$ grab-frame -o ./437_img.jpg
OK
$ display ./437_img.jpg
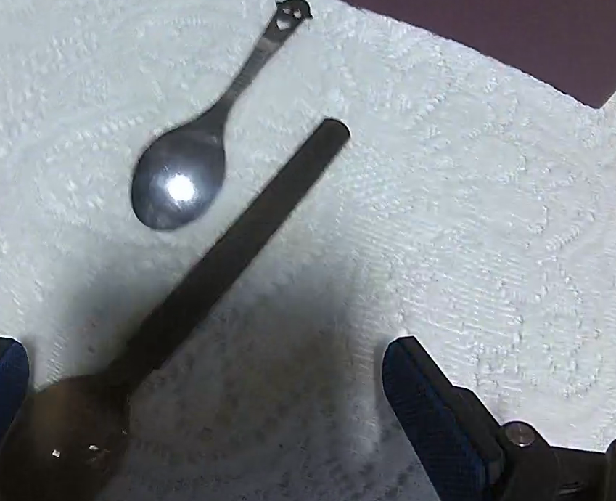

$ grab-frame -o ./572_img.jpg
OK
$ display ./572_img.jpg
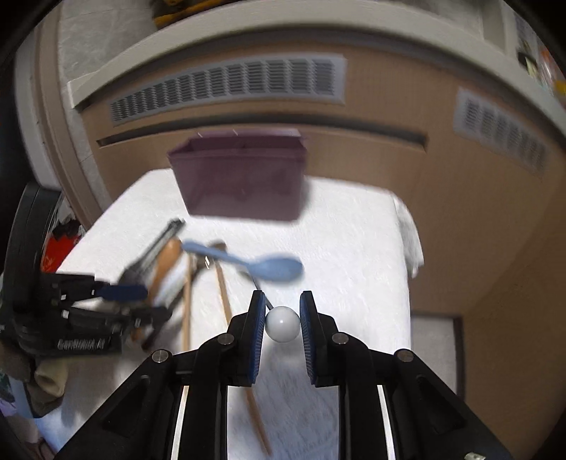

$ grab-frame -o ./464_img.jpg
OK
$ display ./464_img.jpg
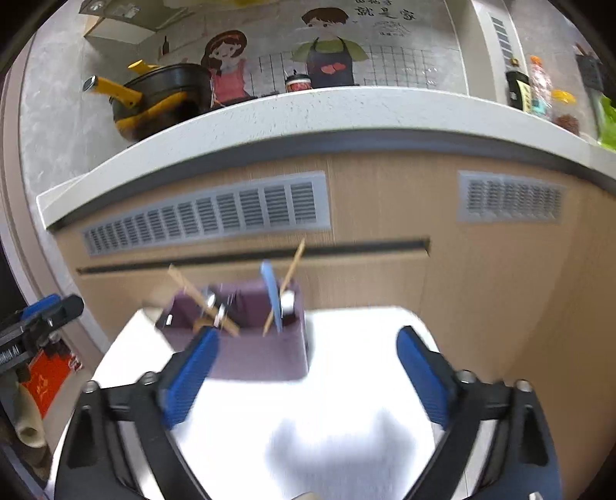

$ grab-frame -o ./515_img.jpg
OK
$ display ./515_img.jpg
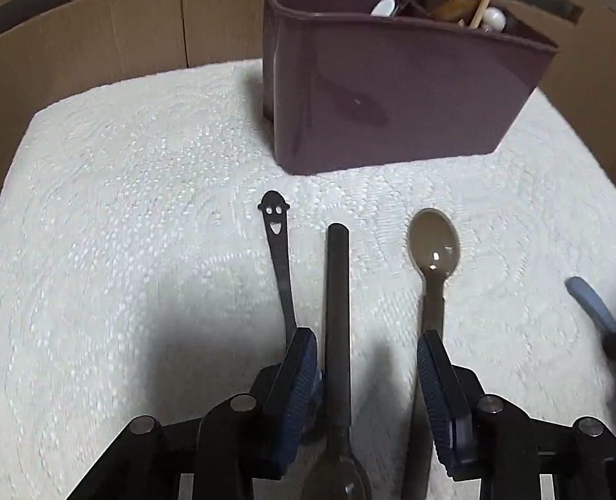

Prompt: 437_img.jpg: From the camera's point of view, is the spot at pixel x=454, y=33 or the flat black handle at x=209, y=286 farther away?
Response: The spot at pixel x=454, y=33

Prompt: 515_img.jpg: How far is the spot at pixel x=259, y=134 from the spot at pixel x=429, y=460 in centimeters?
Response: 21.7 centimetres

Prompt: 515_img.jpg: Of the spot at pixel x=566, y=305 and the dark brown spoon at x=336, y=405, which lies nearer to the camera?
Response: The dark brown spoon at x=336, y=405

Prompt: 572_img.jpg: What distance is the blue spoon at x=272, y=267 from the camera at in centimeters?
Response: 23.2 centimetres

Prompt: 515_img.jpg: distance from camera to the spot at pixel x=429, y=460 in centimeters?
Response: 12.7 centimetres

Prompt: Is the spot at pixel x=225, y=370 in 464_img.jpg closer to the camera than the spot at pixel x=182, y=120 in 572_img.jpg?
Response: Yes

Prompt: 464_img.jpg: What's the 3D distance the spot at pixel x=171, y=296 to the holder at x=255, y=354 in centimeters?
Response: 29.0 centimetres

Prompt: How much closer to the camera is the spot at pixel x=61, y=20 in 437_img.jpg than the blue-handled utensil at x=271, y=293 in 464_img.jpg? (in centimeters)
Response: 12.8 centimetres

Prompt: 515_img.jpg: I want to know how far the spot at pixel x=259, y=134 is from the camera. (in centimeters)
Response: 22.7 centimetres

